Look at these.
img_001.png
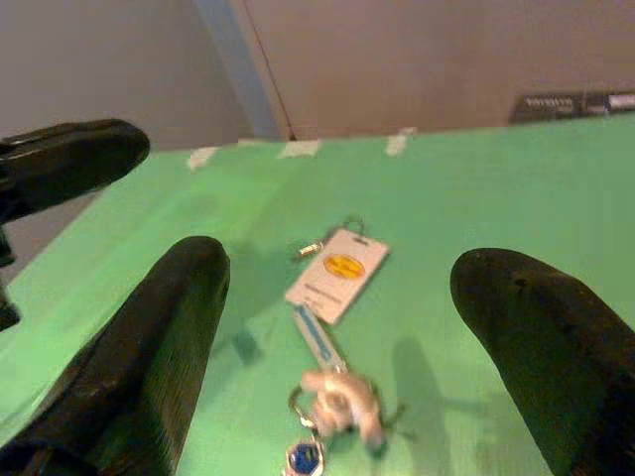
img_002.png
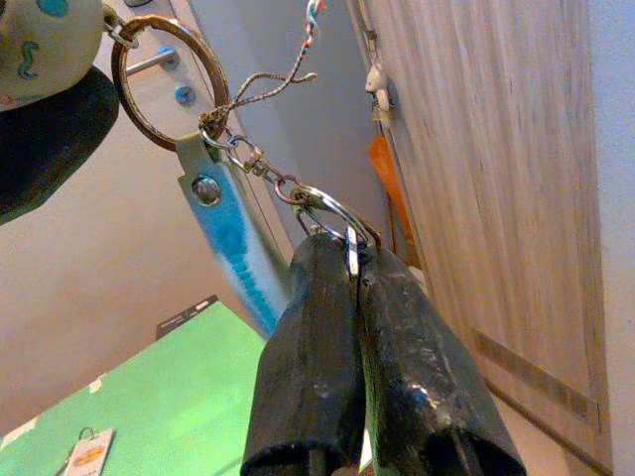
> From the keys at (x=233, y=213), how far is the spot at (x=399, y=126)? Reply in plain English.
approx 732 mm
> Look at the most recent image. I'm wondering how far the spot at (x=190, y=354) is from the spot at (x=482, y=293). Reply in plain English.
~556 mm
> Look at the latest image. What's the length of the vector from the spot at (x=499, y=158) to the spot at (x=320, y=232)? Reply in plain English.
Looks like 577 mm.
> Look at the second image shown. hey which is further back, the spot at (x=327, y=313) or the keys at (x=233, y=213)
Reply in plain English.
The keys at (x=233, y=213) is farther.
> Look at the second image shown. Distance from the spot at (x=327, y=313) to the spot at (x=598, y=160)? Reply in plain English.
I get 517 mm.
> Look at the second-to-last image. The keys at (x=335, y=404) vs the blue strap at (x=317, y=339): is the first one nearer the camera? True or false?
True
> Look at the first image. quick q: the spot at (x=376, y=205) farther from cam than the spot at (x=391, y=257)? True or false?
True
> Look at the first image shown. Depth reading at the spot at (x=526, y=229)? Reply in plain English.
It's 287 mm away.
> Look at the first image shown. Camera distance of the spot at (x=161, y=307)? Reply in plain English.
It's about 69 mm away.
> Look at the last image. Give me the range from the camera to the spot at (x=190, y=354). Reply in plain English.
642 mm, roughly.
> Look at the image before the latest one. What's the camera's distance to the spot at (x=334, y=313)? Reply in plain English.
Estimated at 284 mm.
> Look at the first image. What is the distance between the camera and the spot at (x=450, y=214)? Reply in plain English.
Close to 320 mm.
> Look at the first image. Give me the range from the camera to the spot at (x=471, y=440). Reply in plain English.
Its depth is about 202 mm.
